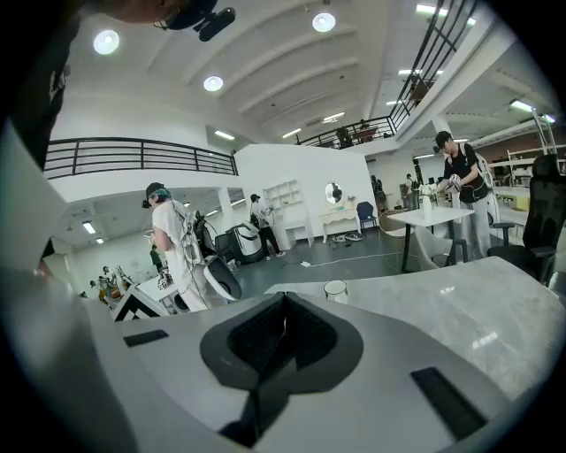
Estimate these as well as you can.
Q: For the cup near (337, 290) and pixel (319, 192), whose distance to the camera is larger?
A: pixel (319, 192)
Q: Report the depth value at pixel (176, 226). Measure in cm. Leave out the unit.
A: 83
Q: Give me the depth of pixel (304, 118). Measure in cm. Leave out the unit.
A: 570
Q: For this image, determine the depth of pixel (325, 214). Measure in cm. Leave out the unit.
A: 347
Q: distance camera pixel (195, 177)
Measure in cm. Leave out the unit.
A: 292
Q: Depth reading at pixel (237, 249) (cm)? Leave out the unit.
A: 336
Q: please estimate depth for pixel (176, 160)
Measure in cm. Leave out the unit.
A: 261
